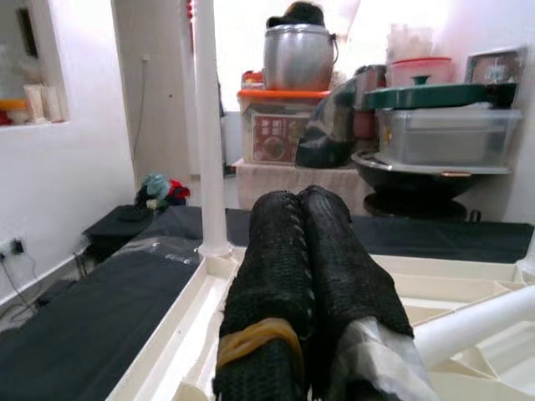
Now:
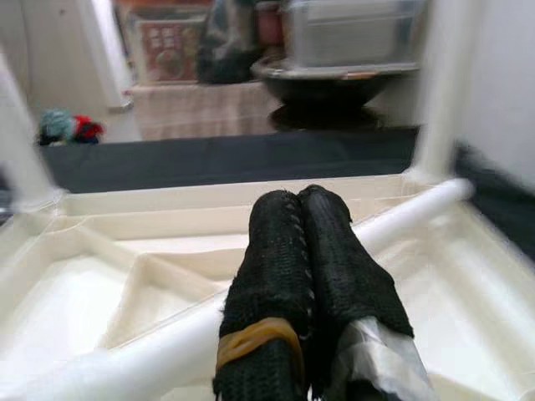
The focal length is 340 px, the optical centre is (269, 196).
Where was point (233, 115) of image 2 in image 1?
hidden
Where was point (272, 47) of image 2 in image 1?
[361, 140]
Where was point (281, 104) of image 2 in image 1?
[371, 191]
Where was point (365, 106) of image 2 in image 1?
[454, 200]
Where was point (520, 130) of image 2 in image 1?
out of view
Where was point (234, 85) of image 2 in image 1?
[327, 170]
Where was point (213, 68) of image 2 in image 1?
[310, 154]
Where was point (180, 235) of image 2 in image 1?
hidden
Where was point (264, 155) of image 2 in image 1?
[374, 235]
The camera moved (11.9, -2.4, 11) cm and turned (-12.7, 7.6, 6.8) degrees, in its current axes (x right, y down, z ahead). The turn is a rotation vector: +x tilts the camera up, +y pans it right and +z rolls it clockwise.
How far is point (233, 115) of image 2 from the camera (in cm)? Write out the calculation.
In image 1: hidden, so can't triangulate
Depth ≈ 102.7 cm
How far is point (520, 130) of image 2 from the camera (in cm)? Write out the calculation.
In image 1: out of view, so can't triangulate
Depth ≈ 43.9 cm
